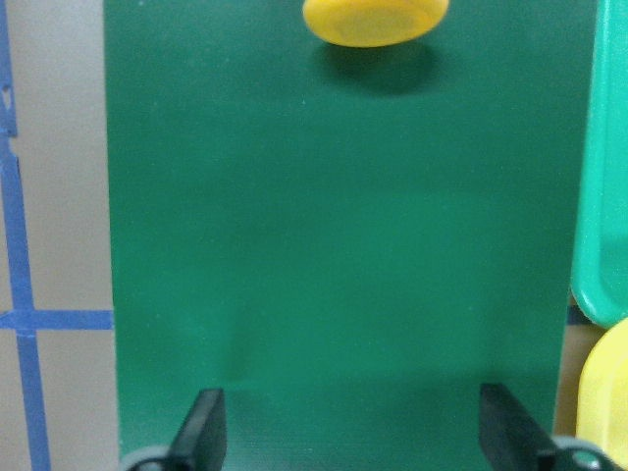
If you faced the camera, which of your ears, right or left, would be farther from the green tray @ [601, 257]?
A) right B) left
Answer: A
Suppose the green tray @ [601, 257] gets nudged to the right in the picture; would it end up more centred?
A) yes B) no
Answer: B
